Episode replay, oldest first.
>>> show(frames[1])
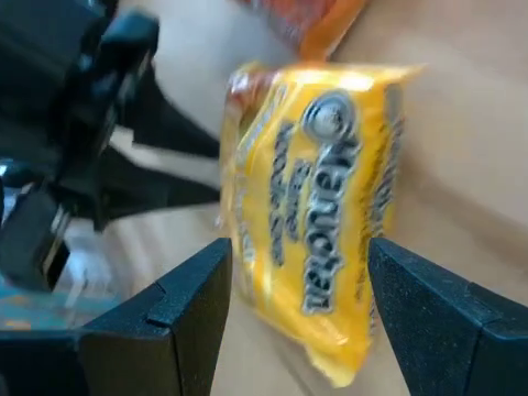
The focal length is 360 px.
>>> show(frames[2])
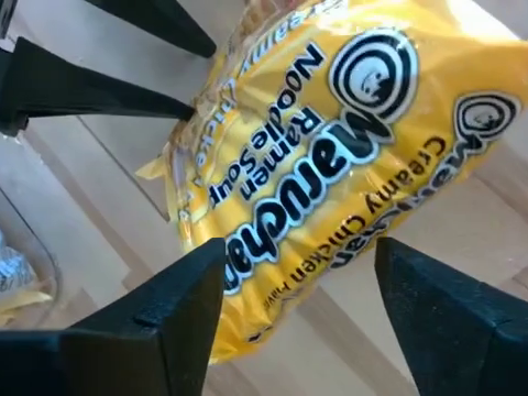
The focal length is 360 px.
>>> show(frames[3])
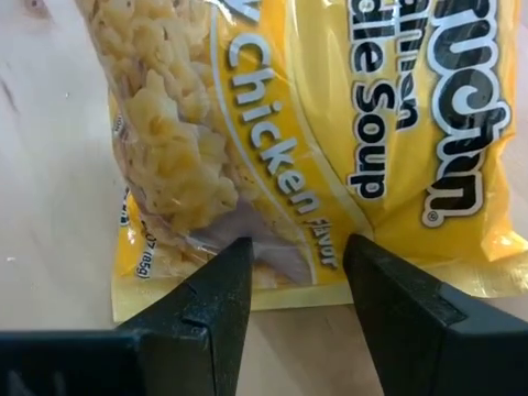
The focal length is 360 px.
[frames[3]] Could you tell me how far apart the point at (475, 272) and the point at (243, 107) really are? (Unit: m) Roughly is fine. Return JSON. {"estimate_m": 0.08}
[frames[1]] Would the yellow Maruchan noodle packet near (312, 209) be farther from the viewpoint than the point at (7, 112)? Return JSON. {"estimate": false}
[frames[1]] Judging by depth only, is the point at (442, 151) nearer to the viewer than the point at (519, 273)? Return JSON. {"estimate": false}
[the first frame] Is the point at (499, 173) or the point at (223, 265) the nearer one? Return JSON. {"estimate": "point at (223, 265)"}
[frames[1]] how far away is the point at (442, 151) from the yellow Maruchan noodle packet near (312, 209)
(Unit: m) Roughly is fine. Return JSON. {"estimate_m": 0.06}
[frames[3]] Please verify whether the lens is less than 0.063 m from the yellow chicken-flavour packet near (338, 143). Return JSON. {"estimate": false}
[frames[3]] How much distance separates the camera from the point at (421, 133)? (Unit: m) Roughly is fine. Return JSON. {"estimate_m": 0.08}
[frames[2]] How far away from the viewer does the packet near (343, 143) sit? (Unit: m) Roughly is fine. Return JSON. {"estimate_m": 0.10}
